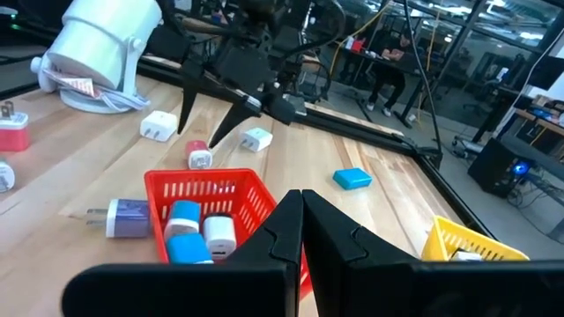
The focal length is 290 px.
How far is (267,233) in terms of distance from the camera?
0.071 meters

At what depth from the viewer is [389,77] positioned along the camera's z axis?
3915mm

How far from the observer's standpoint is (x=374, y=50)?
3.749m

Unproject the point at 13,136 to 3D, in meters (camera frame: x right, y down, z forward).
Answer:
(-0.288, -0.020, 0.307)

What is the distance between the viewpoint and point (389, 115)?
3.933 metres

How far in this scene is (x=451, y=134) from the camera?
412.1 centimetres

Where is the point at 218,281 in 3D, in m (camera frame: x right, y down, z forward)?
(-0.008, 0.015, 0.035)

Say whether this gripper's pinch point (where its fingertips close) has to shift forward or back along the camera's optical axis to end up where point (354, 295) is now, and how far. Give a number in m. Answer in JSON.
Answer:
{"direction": "back", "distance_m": 0.055}

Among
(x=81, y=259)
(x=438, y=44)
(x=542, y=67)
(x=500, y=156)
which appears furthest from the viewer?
(x=438, y=44)

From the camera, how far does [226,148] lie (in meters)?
0.462

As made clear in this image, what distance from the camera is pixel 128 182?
327 mm

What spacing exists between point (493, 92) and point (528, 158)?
151.6 centimetres

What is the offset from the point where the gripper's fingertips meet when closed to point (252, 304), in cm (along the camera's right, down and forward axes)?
(-1.4, 0.0, -7.3)

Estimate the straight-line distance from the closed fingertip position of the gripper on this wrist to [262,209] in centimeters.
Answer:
19.0

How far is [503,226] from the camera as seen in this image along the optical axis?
228.7 cm

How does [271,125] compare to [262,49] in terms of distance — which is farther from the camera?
[271,125]

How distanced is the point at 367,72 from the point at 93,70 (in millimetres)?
3991

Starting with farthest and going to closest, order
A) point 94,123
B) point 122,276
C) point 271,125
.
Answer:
point 271,125 > point 94,123 > point 122,276

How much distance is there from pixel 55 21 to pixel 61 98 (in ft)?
1.113

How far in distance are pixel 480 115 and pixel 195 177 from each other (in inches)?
183.06

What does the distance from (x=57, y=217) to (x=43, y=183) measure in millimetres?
53

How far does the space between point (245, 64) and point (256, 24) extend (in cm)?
6.0

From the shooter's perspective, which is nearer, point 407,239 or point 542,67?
point 407,239

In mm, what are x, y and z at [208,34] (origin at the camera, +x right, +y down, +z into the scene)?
(-79, -132, 312)

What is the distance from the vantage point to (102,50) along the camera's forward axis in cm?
39.6

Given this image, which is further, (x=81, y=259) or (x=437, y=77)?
(x=437, y=77)

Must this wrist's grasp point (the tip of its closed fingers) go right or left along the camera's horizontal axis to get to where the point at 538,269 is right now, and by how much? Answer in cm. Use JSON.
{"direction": "right", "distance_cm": 2.1}
